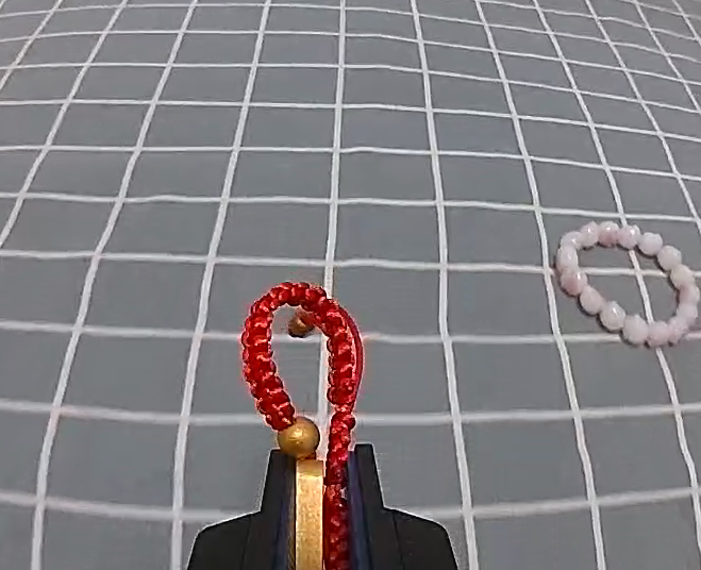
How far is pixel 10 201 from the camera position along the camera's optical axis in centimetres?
28.7

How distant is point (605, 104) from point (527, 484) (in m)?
0.265

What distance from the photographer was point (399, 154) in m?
0.331

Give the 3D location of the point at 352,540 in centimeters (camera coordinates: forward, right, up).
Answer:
(9.1, 0.1, -3.7)

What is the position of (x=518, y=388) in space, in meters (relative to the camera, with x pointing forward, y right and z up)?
(0.253, 0.067, -0.041)

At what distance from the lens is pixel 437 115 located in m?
0.356

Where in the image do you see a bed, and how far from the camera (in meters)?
(215, 44), 0.380 meters

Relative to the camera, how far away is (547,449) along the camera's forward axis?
239 mm

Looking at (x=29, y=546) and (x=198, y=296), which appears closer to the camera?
(x=29, y=546)

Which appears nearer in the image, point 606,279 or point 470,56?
point 606,279

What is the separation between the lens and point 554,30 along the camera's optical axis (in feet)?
1.446

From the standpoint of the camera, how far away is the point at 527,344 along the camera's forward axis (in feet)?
0.877

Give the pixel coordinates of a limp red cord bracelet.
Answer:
[307,386]

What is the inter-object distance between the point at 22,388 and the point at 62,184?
0.113m

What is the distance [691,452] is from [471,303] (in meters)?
0.116

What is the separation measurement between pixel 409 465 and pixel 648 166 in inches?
9.41

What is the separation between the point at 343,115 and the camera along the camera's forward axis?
34.8 cm

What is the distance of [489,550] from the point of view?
0.700ft

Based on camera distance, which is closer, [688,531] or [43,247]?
[688,531]
